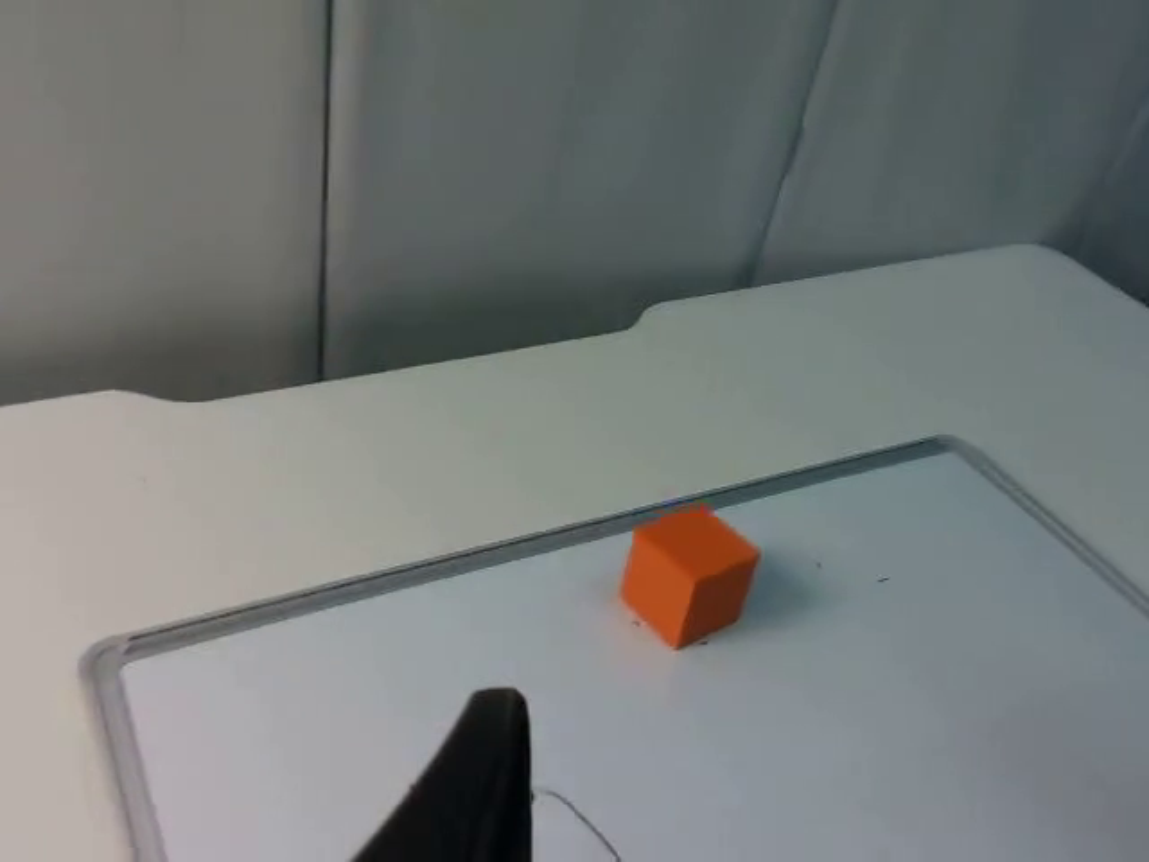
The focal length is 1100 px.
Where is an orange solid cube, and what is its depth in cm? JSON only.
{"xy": [688, 575], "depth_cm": 56.2}
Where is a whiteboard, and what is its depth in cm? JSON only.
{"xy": [923, 690], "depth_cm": 59.7}
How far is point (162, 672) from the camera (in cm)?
53.2
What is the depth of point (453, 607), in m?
0.594
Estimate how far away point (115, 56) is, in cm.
63.7
